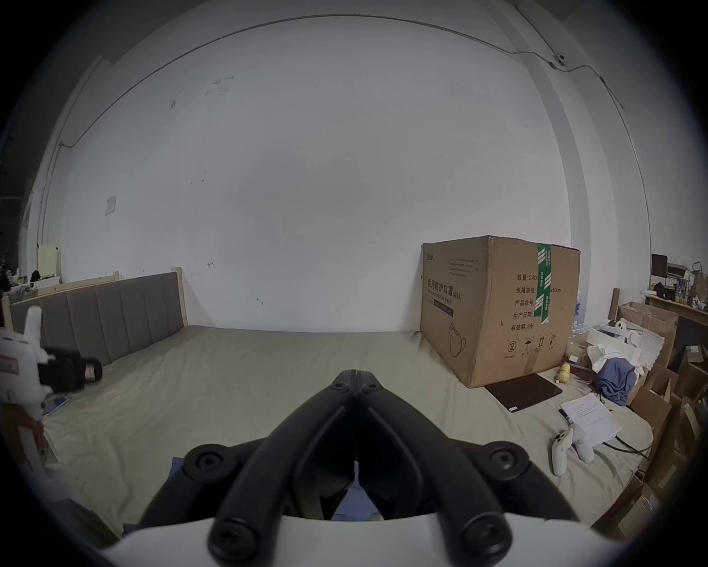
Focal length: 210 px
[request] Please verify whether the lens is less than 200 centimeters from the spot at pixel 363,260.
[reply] Yep
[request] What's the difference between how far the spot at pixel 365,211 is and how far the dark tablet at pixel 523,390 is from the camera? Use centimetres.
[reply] 60.1 centimeters
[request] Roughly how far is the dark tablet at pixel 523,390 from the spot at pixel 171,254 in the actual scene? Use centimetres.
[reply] 199.1 centimeters
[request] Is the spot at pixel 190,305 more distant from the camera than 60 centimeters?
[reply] Yep
